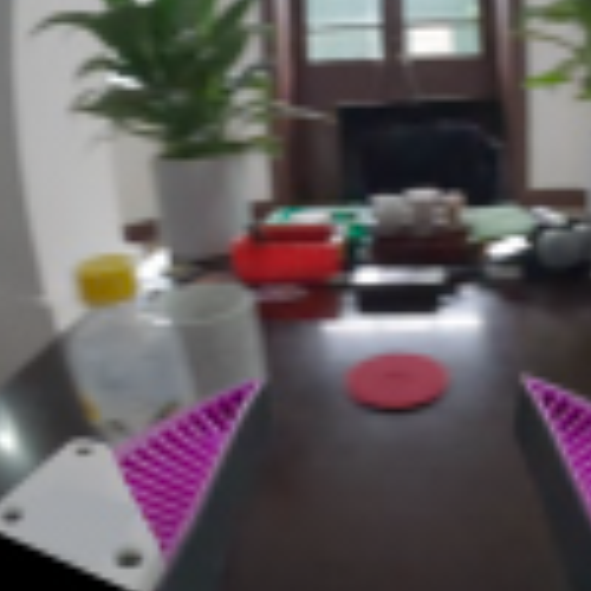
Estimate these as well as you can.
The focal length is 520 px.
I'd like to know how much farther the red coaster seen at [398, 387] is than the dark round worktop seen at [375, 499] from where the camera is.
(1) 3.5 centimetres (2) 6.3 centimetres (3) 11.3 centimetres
3
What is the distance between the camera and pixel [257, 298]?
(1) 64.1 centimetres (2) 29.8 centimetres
1
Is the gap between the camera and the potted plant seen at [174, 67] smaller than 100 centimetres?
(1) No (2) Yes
2
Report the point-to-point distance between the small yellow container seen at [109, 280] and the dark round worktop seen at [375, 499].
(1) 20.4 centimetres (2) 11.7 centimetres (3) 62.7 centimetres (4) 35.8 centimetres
1
